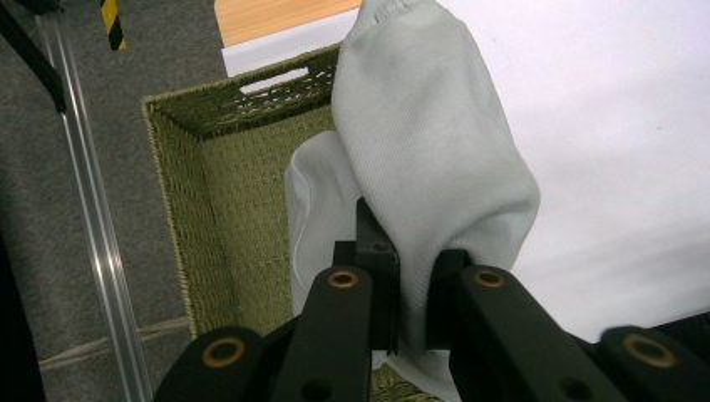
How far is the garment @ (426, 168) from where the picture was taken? Depth: 9.2 cm.
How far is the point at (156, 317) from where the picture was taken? Depth: 112.9 cm.
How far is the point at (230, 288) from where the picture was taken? Depth: 44.2 cm.
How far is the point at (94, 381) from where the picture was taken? Depth: 111.8 cm.
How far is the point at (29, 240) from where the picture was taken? Depth: 116.7 cm.
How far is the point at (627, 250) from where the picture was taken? Depth: 44.4 cm.
